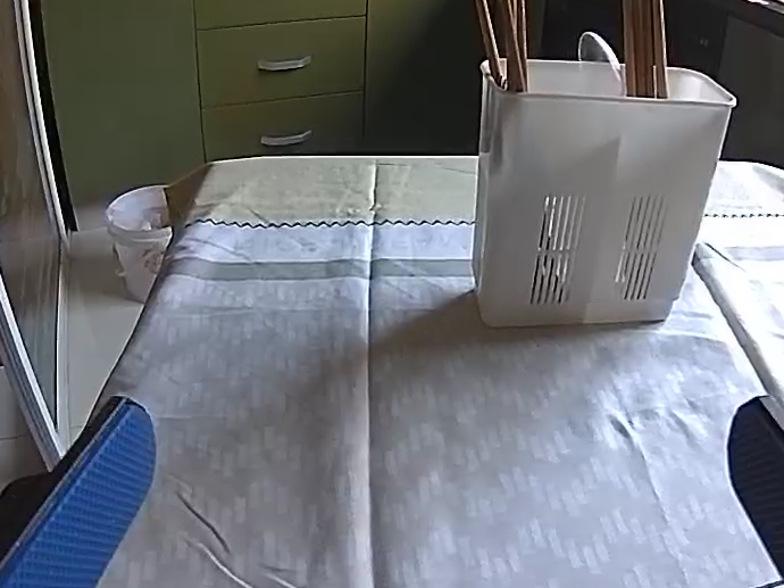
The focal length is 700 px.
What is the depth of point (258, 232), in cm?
52.3
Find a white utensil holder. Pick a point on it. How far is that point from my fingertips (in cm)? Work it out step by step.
Where the fingertips would meet: at (438, 394), depth ≈ 13.1 cm
White utensil holder: at (593, 182), depth ≈ 38.7 cm
Ahead = object depth − fingertip depth = 38.7 − 13.1 = 25.6 cm
Right of the fingertips ≈ 8.7 cm
Down from the fingertips ≈ -5.1 cm
Distance = √(ahead² + right² + down²) = √(25.6² + 8.7² + (-5.1)²) = 27.5 cm
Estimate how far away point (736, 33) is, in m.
1.197
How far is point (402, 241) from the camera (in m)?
0.523
